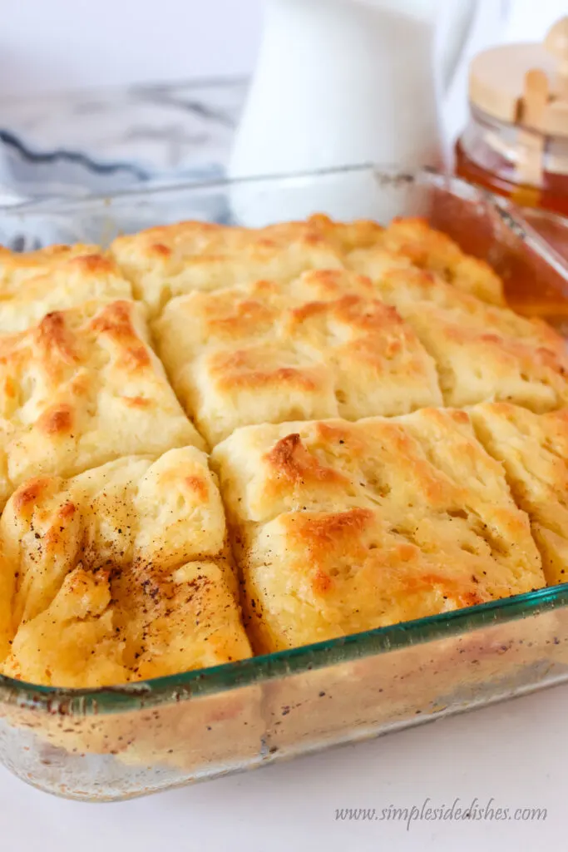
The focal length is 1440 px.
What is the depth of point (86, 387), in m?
0.35
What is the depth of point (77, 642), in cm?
30.1
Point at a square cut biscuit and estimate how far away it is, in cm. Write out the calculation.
Position in the image: (367, 524)
Opposite edges: (229, 527), (528, 522)
Apparent size = sqrt((528 - 229)^2 + (527 - 522)^2) = 299 px
Actual size: about 6.8 cm
Depth = focal length * actual size / apparent size = 1440 * 6.8 / 299 = 32.7 cm
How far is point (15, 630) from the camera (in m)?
0.31
